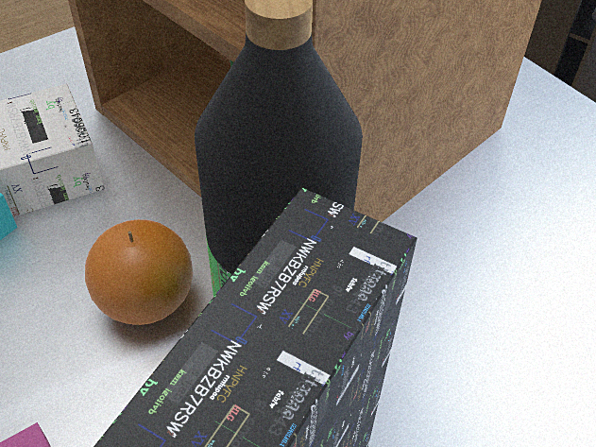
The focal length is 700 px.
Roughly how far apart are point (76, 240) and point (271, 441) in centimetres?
44.6

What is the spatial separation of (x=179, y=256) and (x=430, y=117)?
0.771ft

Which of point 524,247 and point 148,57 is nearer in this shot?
point 524,247

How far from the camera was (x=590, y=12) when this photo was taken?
5.185 ft

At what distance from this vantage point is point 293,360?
0.233 meters

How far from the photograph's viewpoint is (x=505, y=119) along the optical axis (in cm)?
73.4

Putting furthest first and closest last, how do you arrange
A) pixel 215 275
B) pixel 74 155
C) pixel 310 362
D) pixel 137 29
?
pixel 137 29 → pixel 74 155 → pixel 215 275 → pixel 310 362

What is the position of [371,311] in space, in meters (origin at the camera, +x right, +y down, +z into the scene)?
(0.026, 0.031, 0.247)

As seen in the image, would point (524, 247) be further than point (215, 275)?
Yes

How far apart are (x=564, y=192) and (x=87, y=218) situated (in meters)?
0.445

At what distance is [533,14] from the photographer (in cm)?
61.7

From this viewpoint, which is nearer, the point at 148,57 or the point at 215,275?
the point at 215,275

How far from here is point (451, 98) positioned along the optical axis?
1.949ft

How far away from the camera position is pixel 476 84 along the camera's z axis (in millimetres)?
615

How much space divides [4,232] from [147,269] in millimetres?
181

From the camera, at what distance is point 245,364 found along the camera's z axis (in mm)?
232

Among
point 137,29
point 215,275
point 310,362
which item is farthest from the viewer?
point 137,29

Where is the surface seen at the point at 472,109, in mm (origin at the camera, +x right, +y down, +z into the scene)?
(159, -104, 640)

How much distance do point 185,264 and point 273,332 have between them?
0.305m

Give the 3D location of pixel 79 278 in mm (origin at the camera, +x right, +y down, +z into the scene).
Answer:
(-183, 46, 590)

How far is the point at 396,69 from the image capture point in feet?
1.629

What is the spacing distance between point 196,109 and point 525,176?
1.089 feet

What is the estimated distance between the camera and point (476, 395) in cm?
52.8
